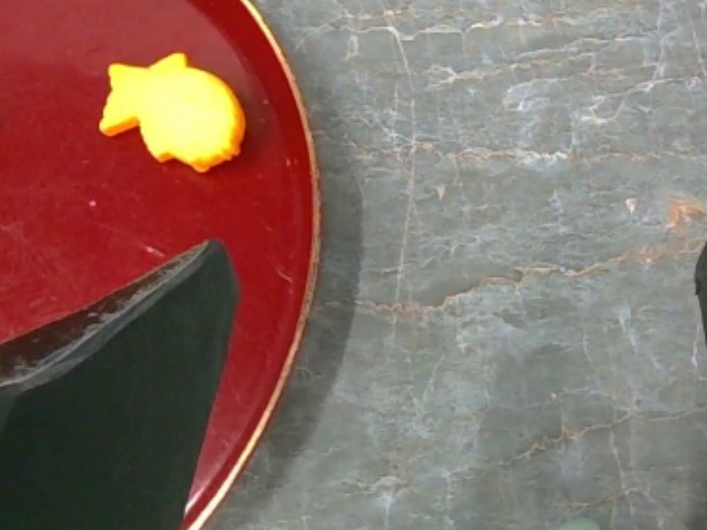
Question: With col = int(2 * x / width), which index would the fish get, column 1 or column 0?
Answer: column 0

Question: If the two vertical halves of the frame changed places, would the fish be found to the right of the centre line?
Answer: yes

